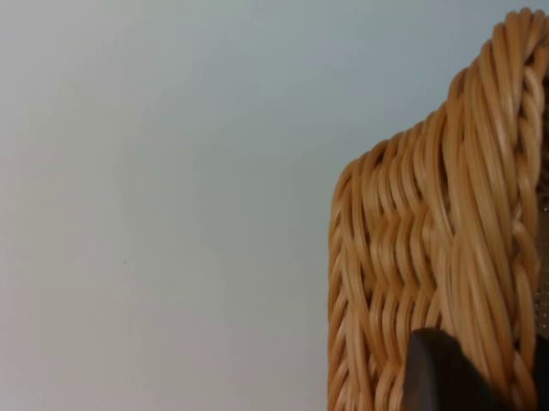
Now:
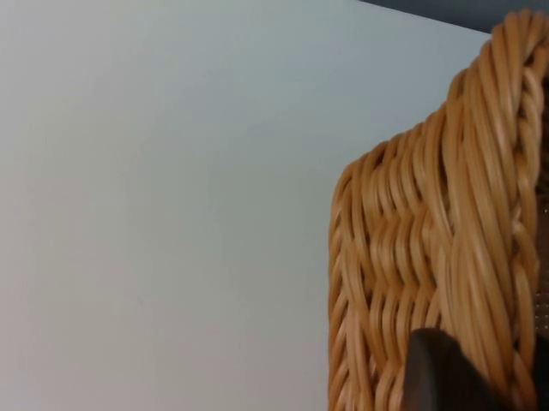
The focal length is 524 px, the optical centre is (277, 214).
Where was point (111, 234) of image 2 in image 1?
[93, 193]
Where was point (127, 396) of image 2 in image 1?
[113, 357]
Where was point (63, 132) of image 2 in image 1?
[40, 86]
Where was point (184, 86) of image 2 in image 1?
[168, 40]
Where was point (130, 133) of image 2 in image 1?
[111, 88]
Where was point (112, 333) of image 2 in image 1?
[97, 294]
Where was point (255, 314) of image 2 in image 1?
[243, 276]
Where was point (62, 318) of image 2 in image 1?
[43, 278]
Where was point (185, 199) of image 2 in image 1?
[170, 158]
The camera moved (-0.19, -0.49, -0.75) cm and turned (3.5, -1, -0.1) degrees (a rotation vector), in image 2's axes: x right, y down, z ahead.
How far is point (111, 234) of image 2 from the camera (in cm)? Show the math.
Match in image 1: (93, 193)
Lens distortion: small
Without the rotation = (93, 193) rotated by (-3.5, 1, 0.1) degrees = (103, 225)
Shift in y = 225 - 234 = -9 px, too small to triangulate
Depth by eye ≈ 29.1 cm
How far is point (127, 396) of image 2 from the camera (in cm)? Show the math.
Match in image 1: (113, 357)
Lens distortion: small
Without the rotation = (113, 357) rotated by (-3.5, 1, 0.1) degrees = (120, 391)
Shift in x = 120 - 127 = -7 px, too small to triangulate
Depth by eye ≈ 27.6 cm
